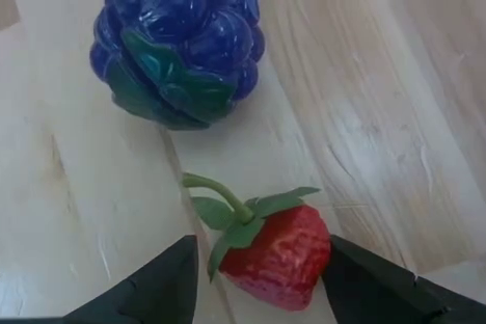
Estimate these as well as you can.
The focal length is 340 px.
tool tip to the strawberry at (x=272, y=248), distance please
1.7 cm.
